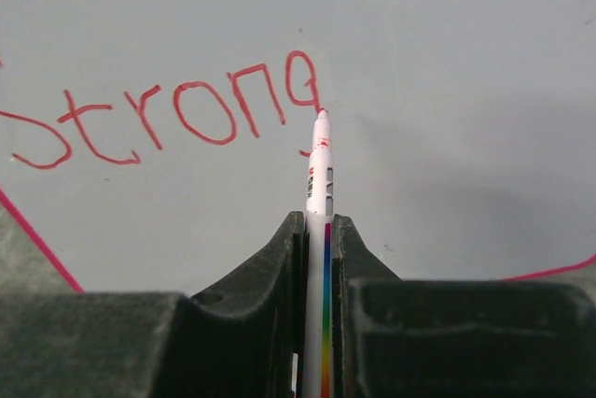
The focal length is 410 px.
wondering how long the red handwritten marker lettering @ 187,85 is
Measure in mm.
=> 43 mm
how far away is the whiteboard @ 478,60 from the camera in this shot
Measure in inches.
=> 9.1 in
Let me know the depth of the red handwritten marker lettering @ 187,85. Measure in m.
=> 0.224 m
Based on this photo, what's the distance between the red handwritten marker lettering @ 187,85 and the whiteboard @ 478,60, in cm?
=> 16.5 cm
